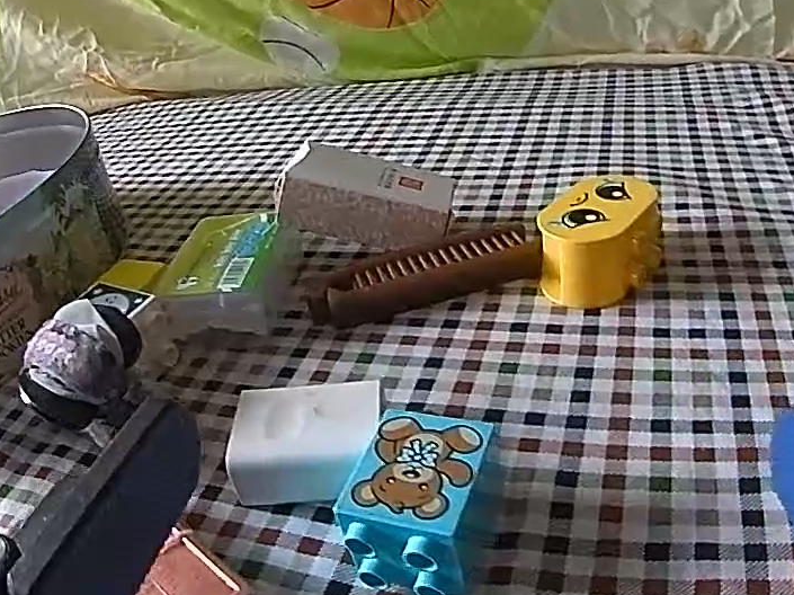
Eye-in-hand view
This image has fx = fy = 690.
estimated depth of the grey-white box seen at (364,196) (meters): 0.297
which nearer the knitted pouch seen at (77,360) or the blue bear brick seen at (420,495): blue bear brick
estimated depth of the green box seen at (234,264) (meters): 0.271
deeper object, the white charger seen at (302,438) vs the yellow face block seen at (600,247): yellow face block
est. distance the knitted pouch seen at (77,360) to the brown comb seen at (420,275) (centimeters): 13.8
